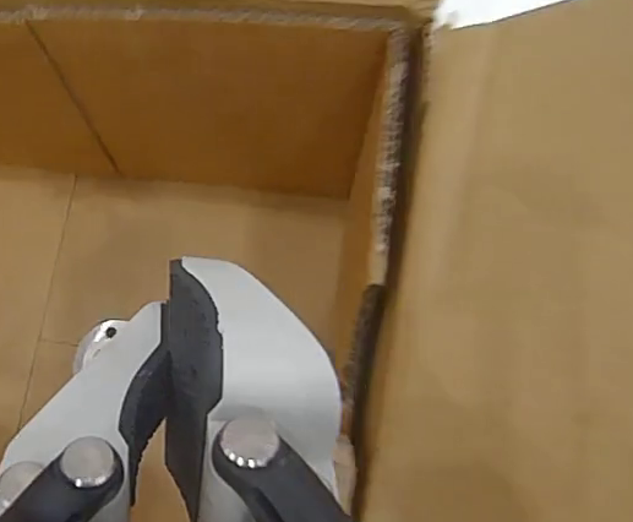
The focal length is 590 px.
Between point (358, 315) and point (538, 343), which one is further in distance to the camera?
point (358, 315)

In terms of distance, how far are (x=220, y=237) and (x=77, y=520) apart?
0.935 ft

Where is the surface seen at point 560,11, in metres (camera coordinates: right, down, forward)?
(0.069, -0.072, 0.193)

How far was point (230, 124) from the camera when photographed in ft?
0.934

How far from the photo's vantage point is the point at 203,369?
100 mm

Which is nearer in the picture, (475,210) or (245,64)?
(475,210)

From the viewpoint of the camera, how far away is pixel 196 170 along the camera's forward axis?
0.339 m

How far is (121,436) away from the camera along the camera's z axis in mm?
87

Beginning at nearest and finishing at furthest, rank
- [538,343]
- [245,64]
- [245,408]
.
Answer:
[245,408]
[538,343]
[245,64]

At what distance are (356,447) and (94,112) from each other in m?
0.203

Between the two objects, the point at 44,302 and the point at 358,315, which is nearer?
the point at 358,315

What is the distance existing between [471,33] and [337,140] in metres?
0.097

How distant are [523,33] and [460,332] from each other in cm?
9.3

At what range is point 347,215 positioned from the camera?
0.324 meters

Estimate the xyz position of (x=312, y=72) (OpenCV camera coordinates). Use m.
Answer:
(-0.003, -0.073, 0.241)

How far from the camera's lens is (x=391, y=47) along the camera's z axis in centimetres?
21.6

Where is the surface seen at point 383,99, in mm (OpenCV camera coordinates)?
(22, -55, 218)

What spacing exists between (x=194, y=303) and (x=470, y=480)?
99 mm

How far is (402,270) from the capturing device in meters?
0.189

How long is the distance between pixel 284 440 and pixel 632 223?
0.122 m

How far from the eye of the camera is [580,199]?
0.177 m

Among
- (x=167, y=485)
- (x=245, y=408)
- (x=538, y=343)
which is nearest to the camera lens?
(x=245, y=408)

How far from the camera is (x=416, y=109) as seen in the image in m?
0.208
